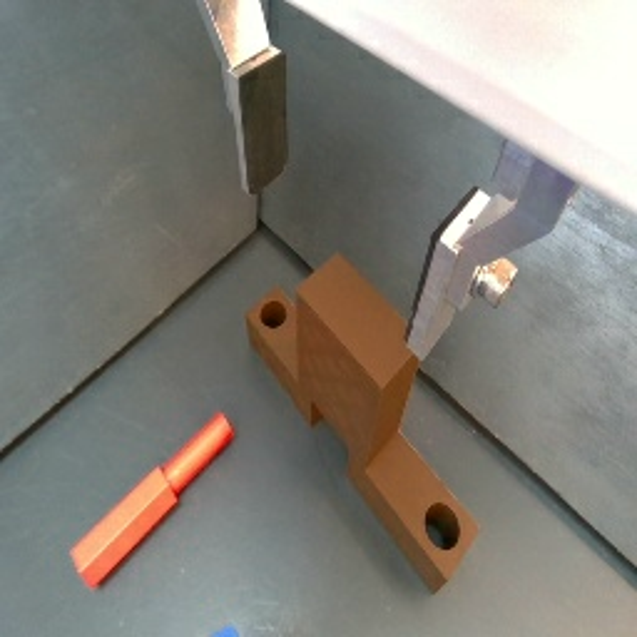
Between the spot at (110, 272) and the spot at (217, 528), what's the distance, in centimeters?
The spot at (110, 272) and the spot at (217, 528) sit about 16.1 cm from each other.

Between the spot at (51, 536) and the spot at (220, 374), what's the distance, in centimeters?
The spot at (51, 536) and the spot at (220, 374) sit about 12.7 cm from each other.

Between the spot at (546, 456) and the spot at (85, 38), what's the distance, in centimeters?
The spot at (546, 456) and the spot at (85, 38) sit about 37.9 cm from each other.

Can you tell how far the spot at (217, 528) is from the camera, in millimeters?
The spot at (217, 528) sits 240 mm from the camera.

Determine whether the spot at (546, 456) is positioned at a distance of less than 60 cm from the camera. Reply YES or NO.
YES

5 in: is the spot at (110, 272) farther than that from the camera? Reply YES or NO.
YES

